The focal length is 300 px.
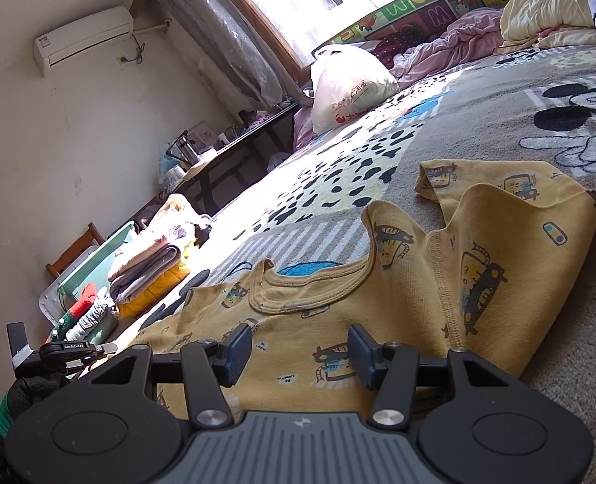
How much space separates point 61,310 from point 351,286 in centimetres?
173.6

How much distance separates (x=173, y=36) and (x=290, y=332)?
275.2 centimetres

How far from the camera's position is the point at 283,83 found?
1834 mm

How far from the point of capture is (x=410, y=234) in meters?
0.161

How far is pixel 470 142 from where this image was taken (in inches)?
10.48

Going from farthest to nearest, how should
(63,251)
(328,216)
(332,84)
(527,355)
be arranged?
(63,251) > (332,84) > (328,216) > (527,355)

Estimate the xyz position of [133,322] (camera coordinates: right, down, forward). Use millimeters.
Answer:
(-311, 147, 493)

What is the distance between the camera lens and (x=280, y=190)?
65.1 cm

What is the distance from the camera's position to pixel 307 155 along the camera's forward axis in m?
0.884

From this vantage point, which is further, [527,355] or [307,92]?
[307,92]

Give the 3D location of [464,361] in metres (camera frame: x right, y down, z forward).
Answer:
(0.051, 0.036, 0.077)

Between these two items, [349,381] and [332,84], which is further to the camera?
[332,84]

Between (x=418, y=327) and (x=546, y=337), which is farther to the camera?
(x=418, y=327)

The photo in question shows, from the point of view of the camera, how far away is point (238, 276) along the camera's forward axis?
1.114ft

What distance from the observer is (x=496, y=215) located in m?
0.120

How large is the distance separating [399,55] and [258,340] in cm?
136.2

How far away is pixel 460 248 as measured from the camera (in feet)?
0.442

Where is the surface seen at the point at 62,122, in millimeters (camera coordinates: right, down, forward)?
(-1584, -836, 1442)

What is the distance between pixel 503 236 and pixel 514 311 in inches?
1.39

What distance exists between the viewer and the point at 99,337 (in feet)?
1.714

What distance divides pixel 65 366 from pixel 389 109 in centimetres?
92.5

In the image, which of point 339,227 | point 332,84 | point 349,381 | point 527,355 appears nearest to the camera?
point 527,355

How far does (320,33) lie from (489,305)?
6.407 ft
